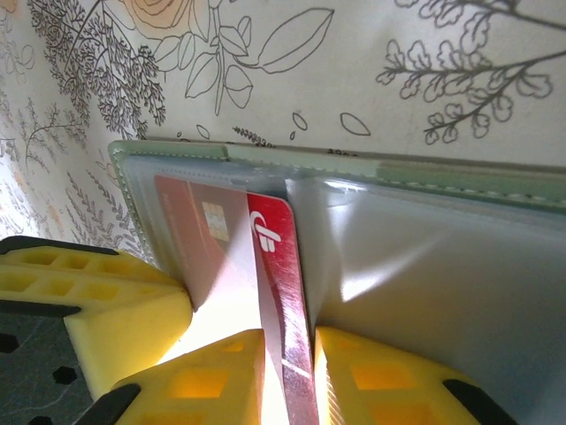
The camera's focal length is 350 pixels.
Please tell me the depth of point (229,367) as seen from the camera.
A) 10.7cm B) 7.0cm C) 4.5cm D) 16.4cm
B) 7.0cm
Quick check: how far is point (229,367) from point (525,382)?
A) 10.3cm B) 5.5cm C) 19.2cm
B) 5.5cm
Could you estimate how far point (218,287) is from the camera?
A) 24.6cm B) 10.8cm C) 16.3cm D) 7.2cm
B) 10.8cm
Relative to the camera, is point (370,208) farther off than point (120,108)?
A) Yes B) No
B) No
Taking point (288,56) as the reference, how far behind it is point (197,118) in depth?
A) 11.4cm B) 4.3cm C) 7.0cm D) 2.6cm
D) 2.6cm
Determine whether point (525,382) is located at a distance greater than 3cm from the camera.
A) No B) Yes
B) Yes
